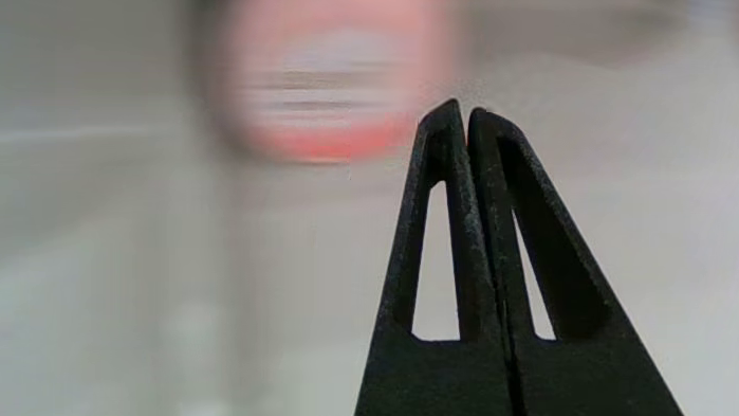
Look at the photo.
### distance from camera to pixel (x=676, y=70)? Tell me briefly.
Maybe 42 cm.

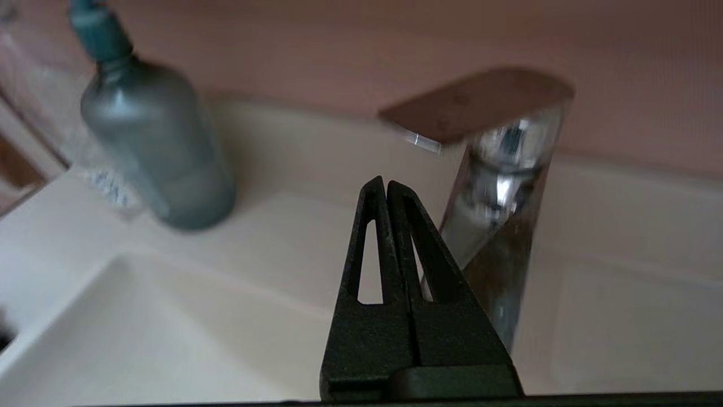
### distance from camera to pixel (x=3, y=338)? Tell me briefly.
Maybe 32 cm.

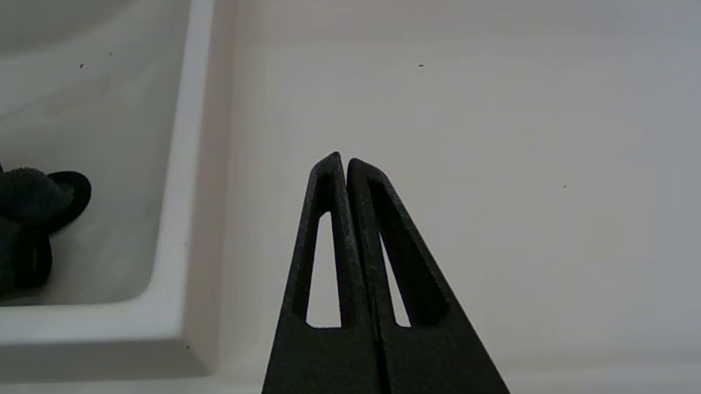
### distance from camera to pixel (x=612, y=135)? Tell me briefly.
Maybe 33 cm.

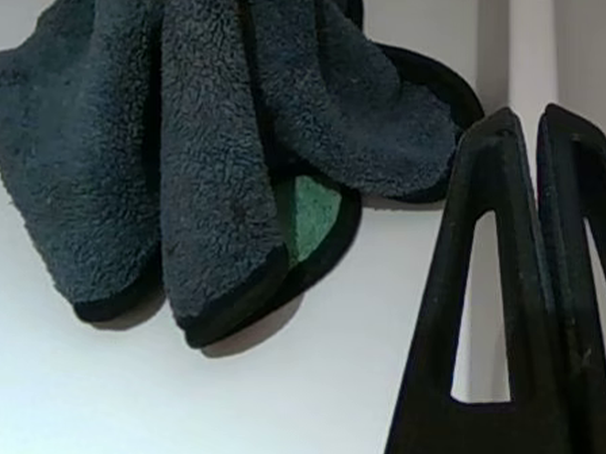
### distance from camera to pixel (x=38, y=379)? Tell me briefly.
Maybe 28 cm.

